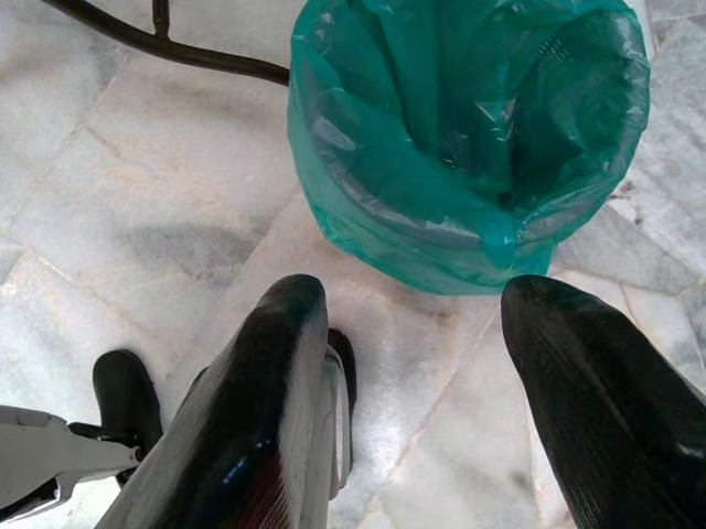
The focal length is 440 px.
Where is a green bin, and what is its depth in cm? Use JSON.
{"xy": [473, 133], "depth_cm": 52.4}
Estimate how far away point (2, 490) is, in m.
0.33
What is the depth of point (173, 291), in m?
0.62
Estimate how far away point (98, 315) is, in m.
0.62
